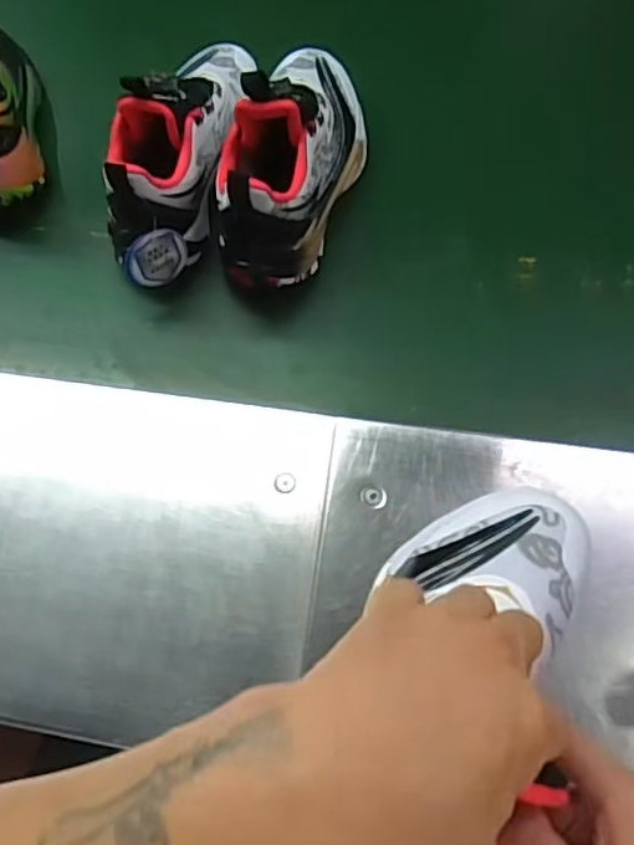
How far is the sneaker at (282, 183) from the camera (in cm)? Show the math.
Opposite edges: (322, 49), (257, 291)
Real size parallel to the image plane ≈ 20.2 cm
Size in pixels = √((322 − 257)² + (291 − 49)²) = 251 px
Focal length ≈ 700 px
Depth = focal length × real size ÷ size in pixels = 700 × 20.2 ÷ 251 = 56.3 cm
